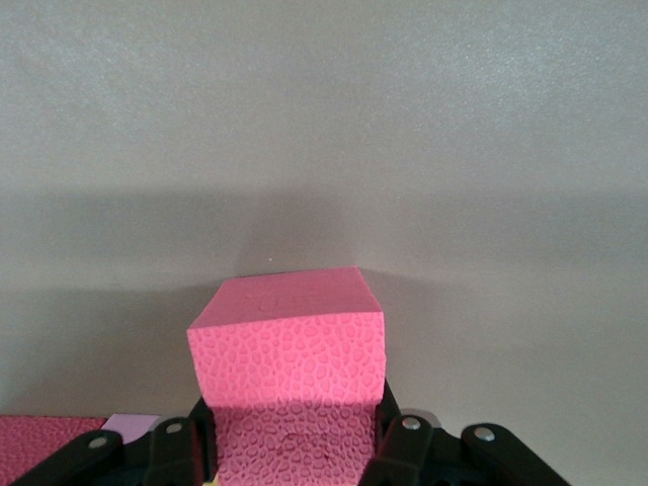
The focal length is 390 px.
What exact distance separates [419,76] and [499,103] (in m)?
0.035

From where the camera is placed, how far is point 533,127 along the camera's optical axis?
16.2 cm

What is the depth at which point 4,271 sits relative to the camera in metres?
0.184

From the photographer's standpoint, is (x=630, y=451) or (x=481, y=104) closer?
(x=481, y=104)

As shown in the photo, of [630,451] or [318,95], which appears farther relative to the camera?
[630,451]

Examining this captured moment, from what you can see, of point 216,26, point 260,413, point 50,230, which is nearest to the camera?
point 260,413

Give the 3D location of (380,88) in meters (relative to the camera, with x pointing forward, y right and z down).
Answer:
(0.160, 0.022, -0.064)

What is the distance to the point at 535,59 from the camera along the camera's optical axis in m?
0.156

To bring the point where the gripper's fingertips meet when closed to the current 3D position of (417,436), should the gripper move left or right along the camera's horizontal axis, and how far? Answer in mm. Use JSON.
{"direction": "right", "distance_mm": 36}

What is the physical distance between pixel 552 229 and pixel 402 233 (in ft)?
0.217

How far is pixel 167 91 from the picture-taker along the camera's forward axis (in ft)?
0.533

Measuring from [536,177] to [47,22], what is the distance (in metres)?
0.212

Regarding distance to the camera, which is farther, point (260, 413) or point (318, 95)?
point (318, 95)

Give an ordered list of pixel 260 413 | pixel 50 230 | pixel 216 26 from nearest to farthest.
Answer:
pixel 260 413 → pixel 216 26 → pixel 50 230

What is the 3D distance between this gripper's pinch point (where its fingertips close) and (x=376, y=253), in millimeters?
66

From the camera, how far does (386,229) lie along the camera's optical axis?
17.4 cm

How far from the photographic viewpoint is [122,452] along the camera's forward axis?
108 millimetres

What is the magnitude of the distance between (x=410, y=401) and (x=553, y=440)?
77 millimetres

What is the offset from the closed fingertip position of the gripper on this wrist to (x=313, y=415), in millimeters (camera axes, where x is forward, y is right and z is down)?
(-43, 7, -7)

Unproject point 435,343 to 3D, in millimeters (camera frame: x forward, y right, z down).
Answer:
(186, 52, 47)

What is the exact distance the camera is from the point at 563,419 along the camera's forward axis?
194mm

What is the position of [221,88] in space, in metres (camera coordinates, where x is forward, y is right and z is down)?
(0.161, -0.044, -0.065)

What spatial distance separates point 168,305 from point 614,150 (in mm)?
209

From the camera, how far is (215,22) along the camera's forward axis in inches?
6.12

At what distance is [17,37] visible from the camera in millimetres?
159

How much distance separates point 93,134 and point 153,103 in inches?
1.19

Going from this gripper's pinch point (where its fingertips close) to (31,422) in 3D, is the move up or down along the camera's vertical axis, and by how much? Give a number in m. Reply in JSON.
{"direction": "down", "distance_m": 0.033}
